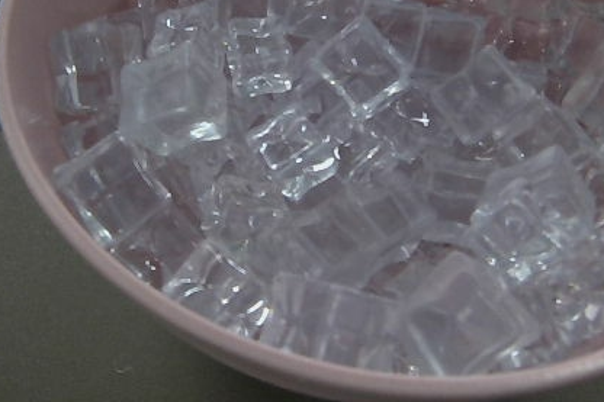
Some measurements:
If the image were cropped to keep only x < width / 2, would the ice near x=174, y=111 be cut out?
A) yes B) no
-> B
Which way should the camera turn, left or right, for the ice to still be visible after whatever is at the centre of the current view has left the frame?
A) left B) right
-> A
